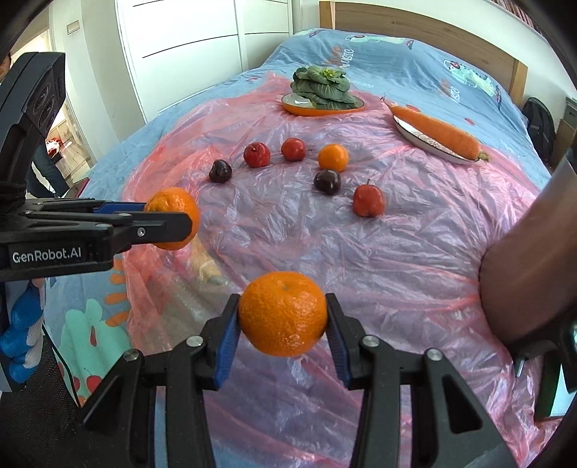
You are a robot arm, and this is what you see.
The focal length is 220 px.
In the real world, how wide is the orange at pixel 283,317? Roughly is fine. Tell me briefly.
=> My estimate is 4 centimetres.
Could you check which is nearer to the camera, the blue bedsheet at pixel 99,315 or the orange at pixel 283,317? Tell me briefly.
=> The nearer one is the orange.
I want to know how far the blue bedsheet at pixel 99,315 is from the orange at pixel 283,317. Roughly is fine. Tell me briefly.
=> Close to 21 centimetres.
